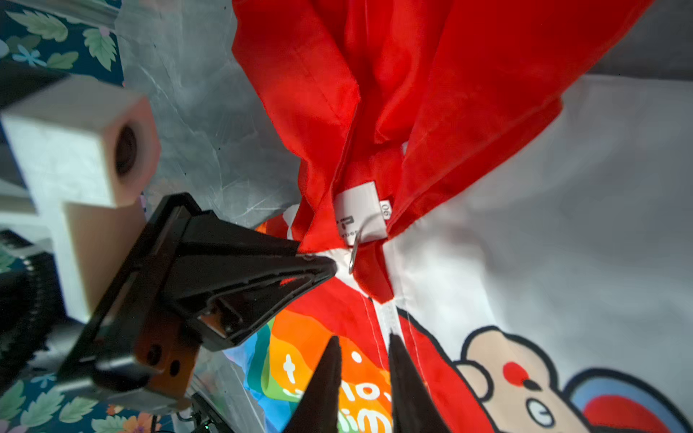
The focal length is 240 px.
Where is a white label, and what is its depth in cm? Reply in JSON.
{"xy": [357, 203], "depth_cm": 14.0}
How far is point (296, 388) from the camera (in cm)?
21.6
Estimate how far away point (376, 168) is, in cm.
13.7
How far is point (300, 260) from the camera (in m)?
0.133
